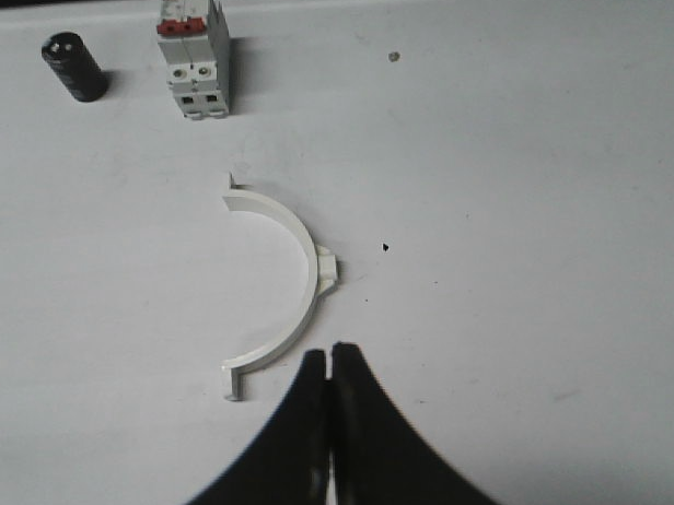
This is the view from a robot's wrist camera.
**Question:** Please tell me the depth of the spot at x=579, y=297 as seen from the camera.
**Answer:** 34.7 cm

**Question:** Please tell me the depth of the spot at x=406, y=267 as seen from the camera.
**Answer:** 36.0 cm

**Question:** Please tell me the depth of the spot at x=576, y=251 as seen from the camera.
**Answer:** 36.0 cm

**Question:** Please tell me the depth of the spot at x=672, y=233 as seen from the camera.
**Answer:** 36.2 cm

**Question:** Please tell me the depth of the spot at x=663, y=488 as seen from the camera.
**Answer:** 30.1 cm

